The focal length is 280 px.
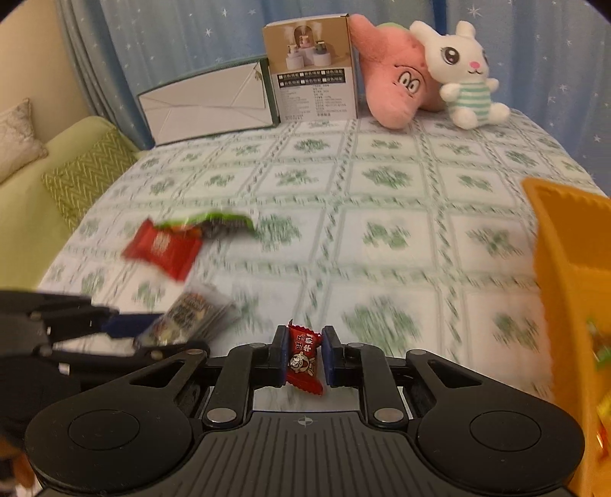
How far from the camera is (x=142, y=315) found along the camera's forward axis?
0.577 ft

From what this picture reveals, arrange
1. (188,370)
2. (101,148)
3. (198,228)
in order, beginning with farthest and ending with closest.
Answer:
(101,148) > (198,228) > (188,370)

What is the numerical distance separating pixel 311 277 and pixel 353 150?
0.668 ft

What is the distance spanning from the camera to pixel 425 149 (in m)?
0.32

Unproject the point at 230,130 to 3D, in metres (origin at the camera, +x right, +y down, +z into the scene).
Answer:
(-0.128, -0.235, 0.451)

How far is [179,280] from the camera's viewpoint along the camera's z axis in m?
0.23

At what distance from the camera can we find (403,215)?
244 millimetres

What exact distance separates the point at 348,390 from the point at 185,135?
0.51 metres

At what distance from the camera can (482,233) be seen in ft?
0.70

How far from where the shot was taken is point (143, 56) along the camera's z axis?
767mm

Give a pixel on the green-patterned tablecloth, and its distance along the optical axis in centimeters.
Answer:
(382, 199), 26.2 centimeters

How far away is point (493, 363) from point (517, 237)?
5.01 inches

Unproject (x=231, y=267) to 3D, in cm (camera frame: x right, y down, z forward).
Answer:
(-6.1, 0.2, 23.6)

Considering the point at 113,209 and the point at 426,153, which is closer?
the point at 426,153

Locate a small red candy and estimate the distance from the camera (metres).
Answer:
[304,358], 0.122 metres

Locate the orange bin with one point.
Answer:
(565, 268)

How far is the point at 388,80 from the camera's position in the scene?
0.35 metres

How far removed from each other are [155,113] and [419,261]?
527mm

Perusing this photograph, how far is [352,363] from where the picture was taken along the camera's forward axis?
0.09m

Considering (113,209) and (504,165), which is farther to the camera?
(113,209)
